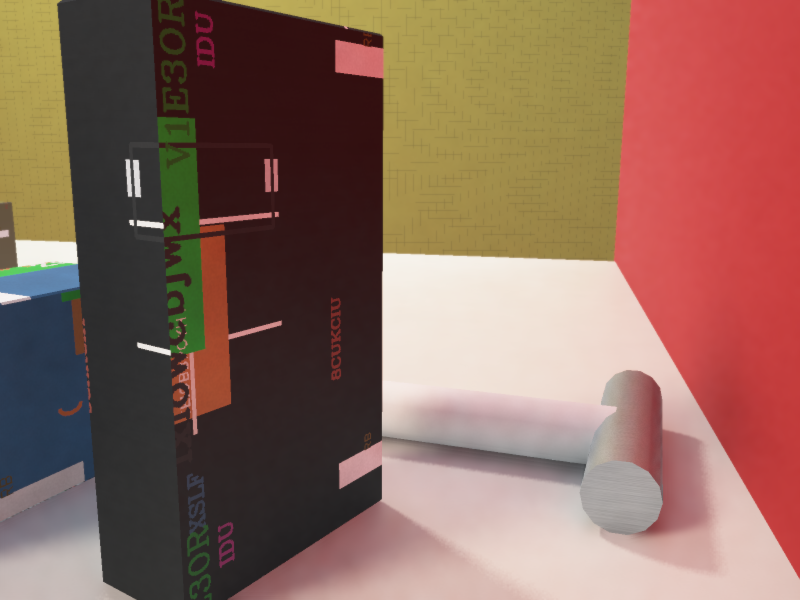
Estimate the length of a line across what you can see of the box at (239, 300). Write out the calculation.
Actual size ≈ 9.8 cm
Opposite edges: (81, 300), (382, 300)
Size in pixels = 382 − 81 = 301 px
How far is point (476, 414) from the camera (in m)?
0.312
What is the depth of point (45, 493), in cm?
27.5
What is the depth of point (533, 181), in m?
3.049
